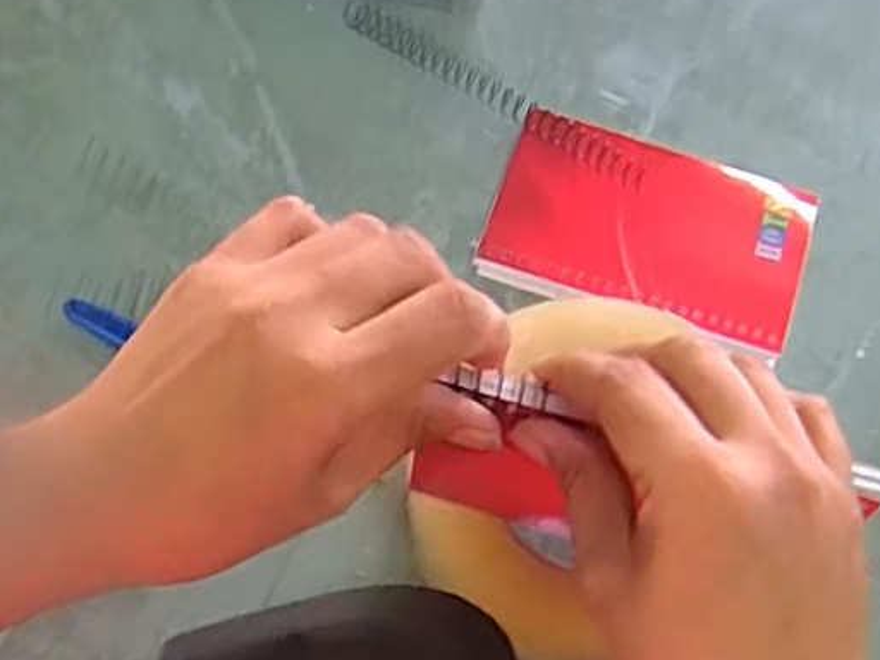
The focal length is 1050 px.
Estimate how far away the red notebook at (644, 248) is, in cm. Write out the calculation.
Endpoints: (497, 191), (801, 285)
Physical size ≈ 13.3 cm
Size in pixels = √((801 − 497)² + (285 − 191)²) = 318 px
Depth = focal length × physical size ÷ size in pixels = 1050 × 13.3 ÷ 318 = 43.9 cm
